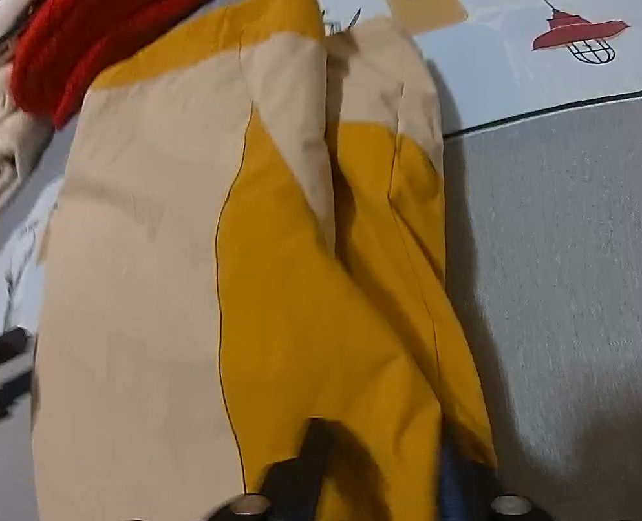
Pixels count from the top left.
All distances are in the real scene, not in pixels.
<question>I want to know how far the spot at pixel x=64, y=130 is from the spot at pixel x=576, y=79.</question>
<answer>98.8 cm</answer>
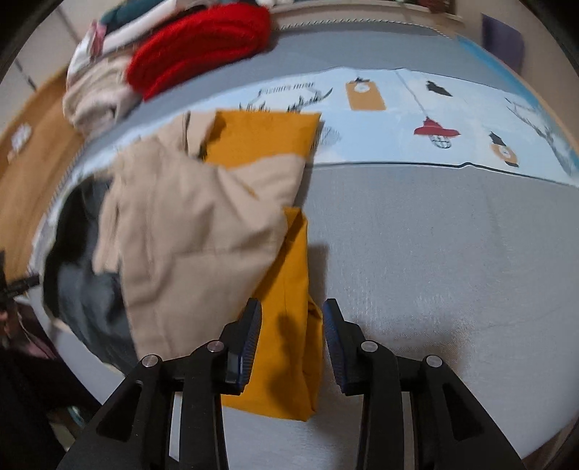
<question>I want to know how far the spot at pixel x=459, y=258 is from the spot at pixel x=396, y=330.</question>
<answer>9.8 cm</answer>
